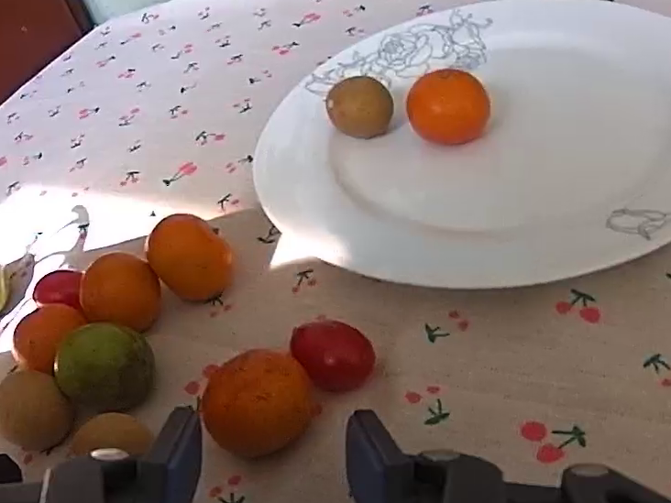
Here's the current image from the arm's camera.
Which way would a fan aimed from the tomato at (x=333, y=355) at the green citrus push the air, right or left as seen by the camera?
Left
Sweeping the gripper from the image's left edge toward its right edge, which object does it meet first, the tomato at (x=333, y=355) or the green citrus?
The green citrus
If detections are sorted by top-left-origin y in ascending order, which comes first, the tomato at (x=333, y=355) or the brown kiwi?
The brown kiwi
